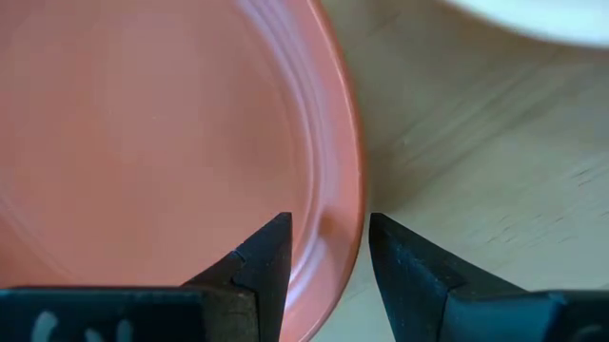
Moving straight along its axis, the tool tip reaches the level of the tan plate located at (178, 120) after 2.1 cm.
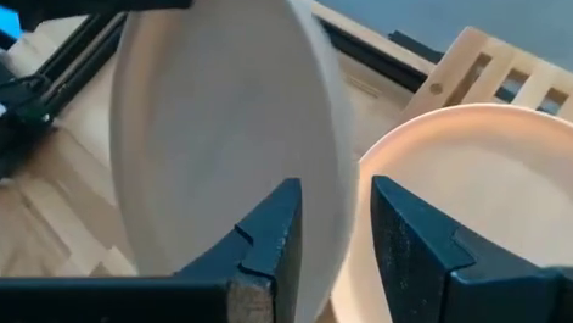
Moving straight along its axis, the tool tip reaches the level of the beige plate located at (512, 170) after 12.8 cm.
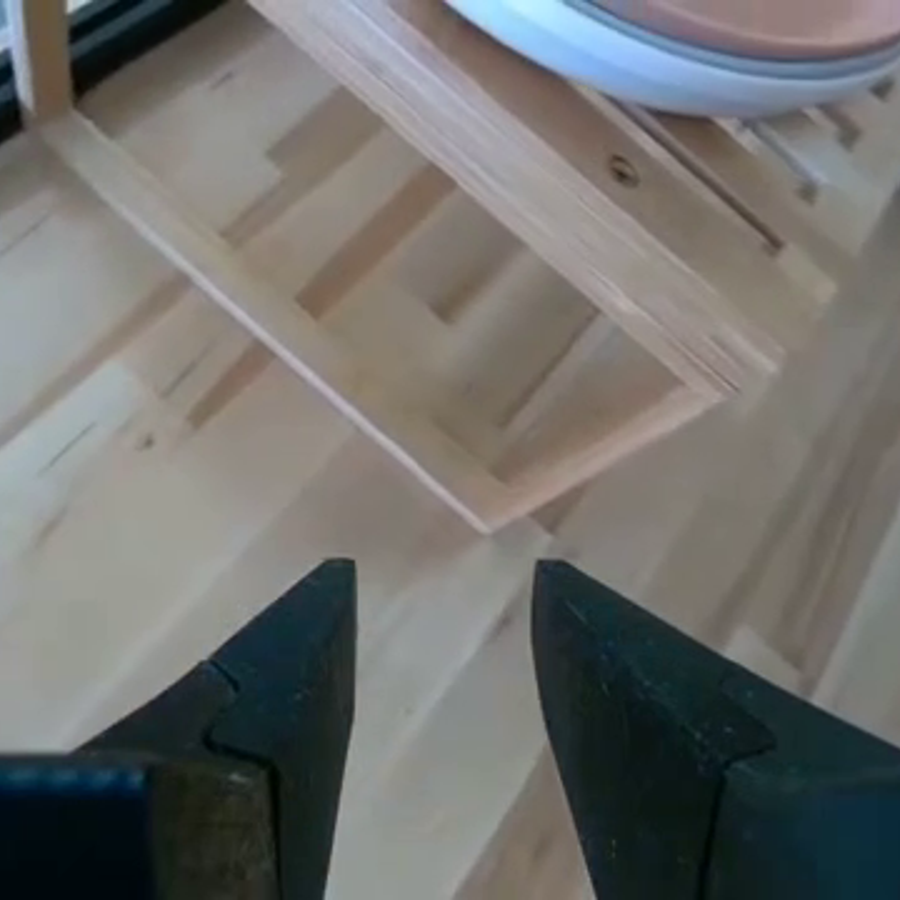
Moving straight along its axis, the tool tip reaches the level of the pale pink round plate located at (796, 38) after 8.8 cm.
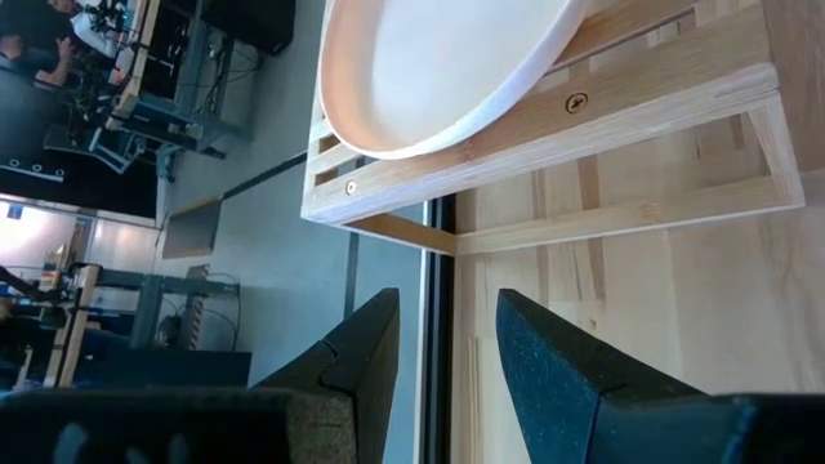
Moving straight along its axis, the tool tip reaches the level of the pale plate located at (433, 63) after 14.1 cm.
